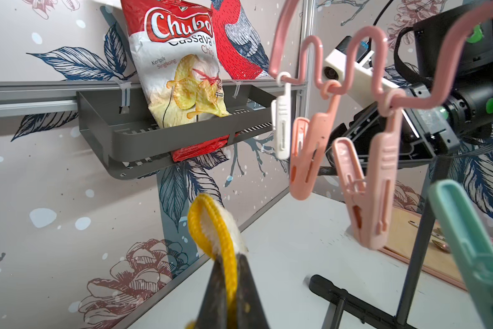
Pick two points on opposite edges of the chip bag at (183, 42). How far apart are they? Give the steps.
Physical size ≈ 13.9 cm
Edge pixels: (132, 55), (213, 36)
Apparent size = sqrt((213 - 132)^2 + (55 - 36)^2) = 83 px
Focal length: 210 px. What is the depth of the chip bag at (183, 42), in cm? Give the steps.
Depth = focal length * physical size / apparent size = 210 * 13.9 / 83 = 35.2 cm
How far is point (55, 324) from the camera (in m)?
0.361
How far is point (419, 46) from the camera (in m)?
0.241
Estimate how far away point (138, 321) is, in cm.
41.7
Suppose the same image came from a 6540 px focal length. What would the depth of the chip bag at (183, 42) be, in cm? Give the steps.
Depth = focal length * physical size / apparent size = 6540 * 13.9 / 83 = 1095.3 cm
